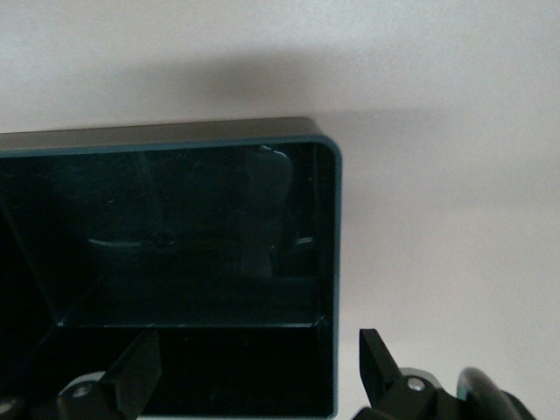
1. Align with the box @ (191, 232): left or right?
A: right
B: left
B
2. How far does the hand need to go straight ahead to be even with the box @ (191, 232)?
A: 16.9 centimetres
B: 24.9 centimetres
A
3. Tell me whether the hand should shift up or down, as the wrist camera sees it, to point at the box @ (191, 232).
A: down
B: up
B
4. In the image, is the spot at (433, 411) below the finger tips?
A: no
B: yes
B
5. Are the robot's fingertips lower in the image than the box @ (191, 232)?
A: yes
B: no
A
